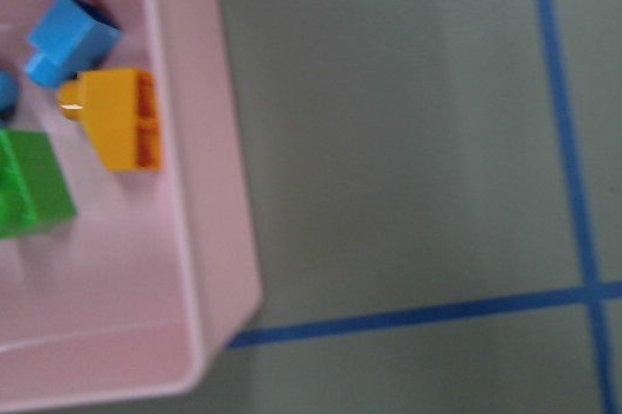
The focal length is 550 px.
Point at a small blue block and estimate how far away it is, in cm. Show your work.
Location: (75, 36)
Endpoints: (38, 83), (96, 8)
Size in the image = √((96 - 38)² + (83 - 8)²) = 95 px
Actual size ≈ 6.0 cm
Distance = focal length × actual size / size in the image = 550 × 6.0 / 95 = 34.7 cm
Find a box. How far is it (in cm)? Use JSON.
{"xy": [117, 305], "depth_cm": 36.2}
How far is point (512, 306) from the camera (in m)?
0.321
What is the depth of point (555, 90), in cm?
32.2
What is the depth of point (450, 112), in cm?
33.2
